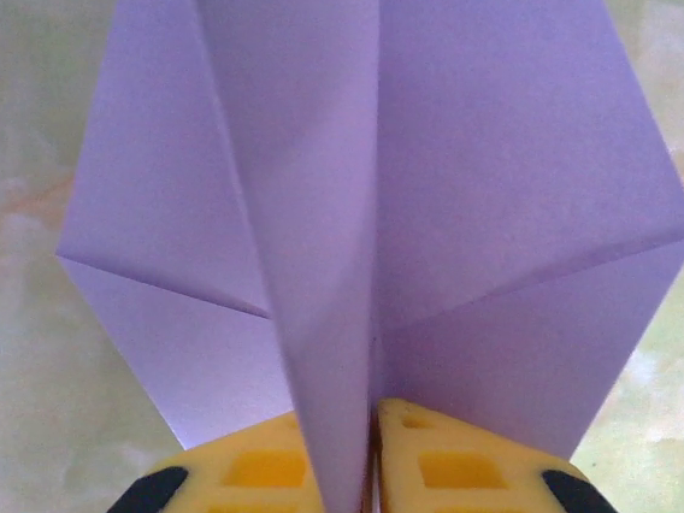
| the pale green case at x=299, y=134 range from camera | Can't see any pale green case. |
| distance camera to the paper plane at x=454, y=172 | 8.7 cm. |
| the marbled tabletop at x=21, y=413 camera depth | 8.9 cm. |
